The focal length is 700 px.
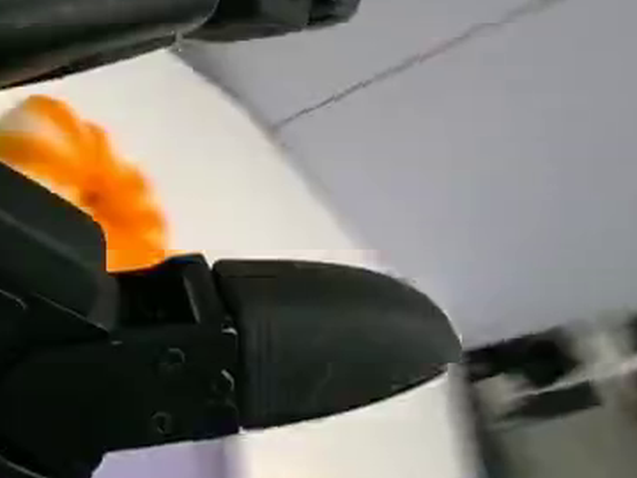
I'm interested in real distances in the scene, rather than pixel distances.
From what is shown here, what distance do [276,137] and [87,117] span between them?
0.726ft

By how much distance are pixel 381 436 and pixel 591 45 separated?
1.017 ft

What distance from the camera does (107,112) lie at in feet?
1.261

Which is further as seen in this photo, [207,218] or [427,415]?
[427,415]

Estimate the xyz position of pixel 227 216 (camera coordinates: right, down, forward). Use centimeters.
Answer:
(-6.1, -1.5, 45.9)

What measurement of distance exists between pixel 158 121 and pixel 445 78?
0.213 meters

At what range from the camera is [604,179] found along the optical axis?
55.7 cm

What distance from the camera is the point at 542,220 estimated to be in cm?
59.1

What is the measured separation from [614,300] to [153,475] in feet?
1.583

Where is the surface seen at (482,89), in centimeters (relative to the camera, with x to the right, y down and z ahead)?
(11.7, -10.9, 51.6)

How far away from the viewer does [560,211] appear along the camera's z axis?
58.3 cm

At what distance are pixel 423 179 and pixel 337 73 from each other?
0.385 feet

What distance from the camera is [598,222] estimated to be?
586 mm

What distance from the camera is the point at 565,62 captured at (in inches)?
19.46

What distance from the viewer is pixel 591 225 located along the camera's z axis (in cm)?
59.0

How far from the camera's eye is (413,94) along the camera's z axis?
525 mm

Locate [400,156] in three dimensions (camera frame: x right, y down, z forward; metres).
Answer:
(0.064, -0.066, 0.565)

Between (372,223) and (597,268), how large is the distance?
193 mm

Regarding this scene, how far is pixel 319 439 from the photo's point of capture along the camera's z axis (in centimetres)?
45.1
